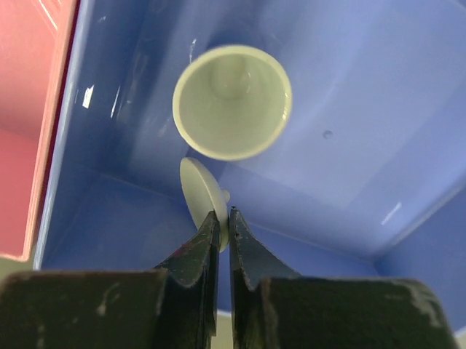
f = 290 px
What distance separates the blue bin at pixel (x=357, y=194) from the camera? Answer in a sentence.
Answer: The camera sees the blue bin at pixel (x=357, y=194) at a depth of 189 mm.
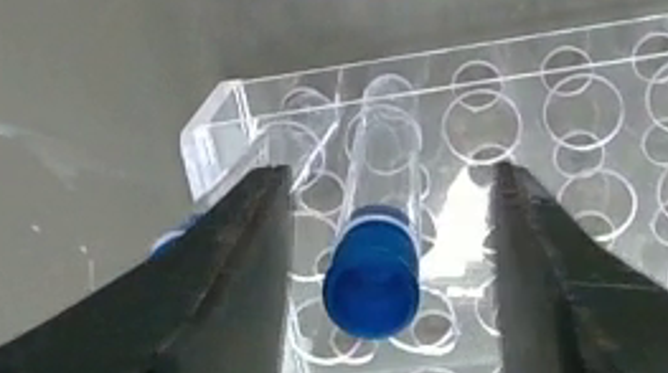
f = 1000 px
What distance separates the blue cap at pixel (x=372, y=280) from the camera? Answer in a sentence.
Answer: The camera sees the blue cap at pixel (x=372, y=280) at a depth of 133 mm.
